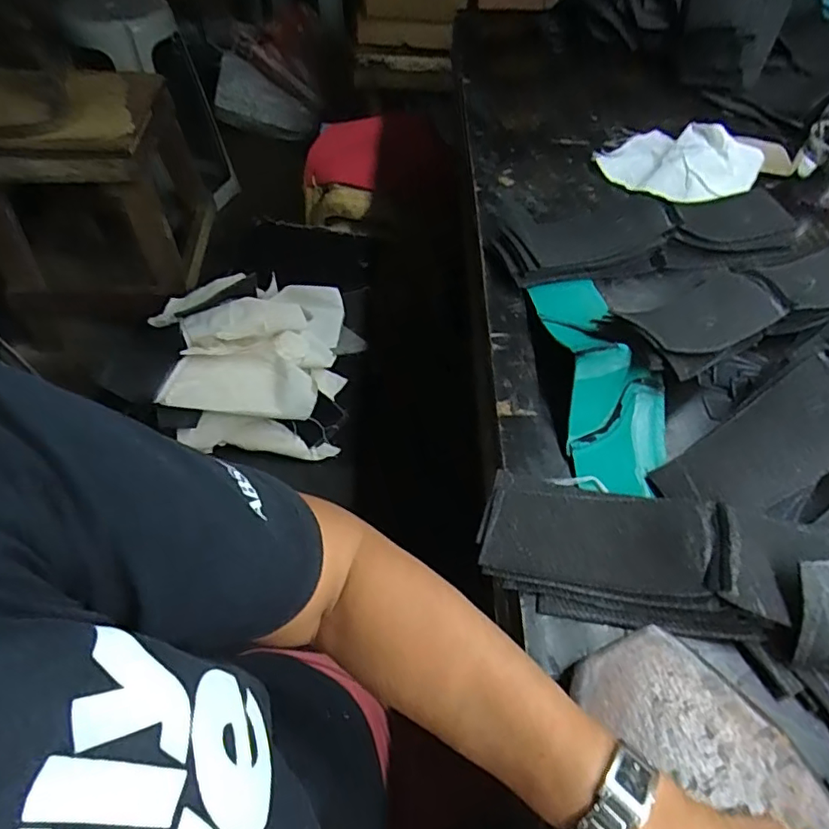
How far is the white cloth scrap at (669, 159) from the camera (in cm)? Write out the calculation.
Edge pixels: (605, 179), (762, 150)
Actual size ~ 20.0 cm
Size in the image = sqrt((762 - 605)**2 + (179 - 150)**2) = 160 px
Focal length ~ 570 px
Depth = focal length * actual size / size in the image = 570 * 20.0 / 160 = 71.2 cm
